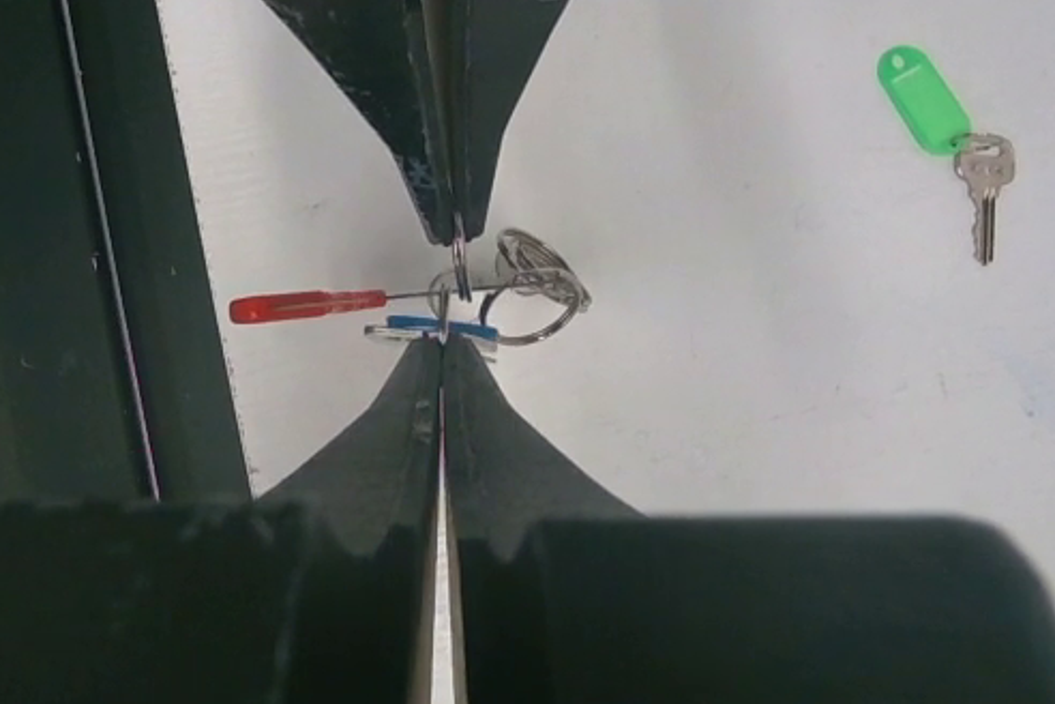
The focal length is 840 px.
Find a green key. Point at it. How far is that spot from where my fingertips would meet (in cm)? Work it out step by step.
Where the fingertips would meet: at (440, 357), depth ≈ 14.9 cm
Green key: at (929, 108), depth ≈ 33.1 cm
Ahead = object depth − fingertip depth = 33.1 − 14.9 = 18.2 cm
Right of the fingertips ≈ 19.3 cm
Down from the fingertips ≈ -7.7 cm
Straight-line distance = √(ahead² + right² + down²) = √(18.2² + 19.3² + (-7.7)²) = 27.6 cm
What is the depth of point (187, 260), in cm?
31.1
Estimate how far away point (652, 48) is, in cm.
33.1
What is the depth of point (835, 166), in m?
0.331
